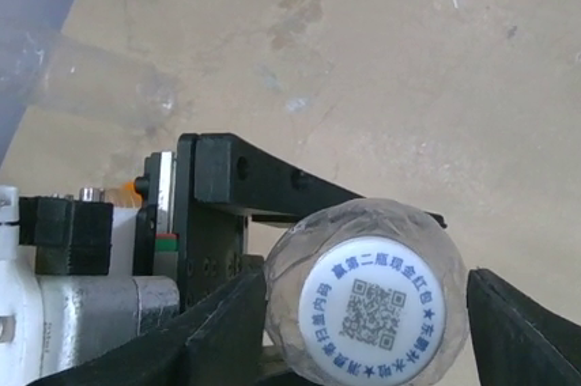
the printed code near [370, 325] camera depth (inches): 4
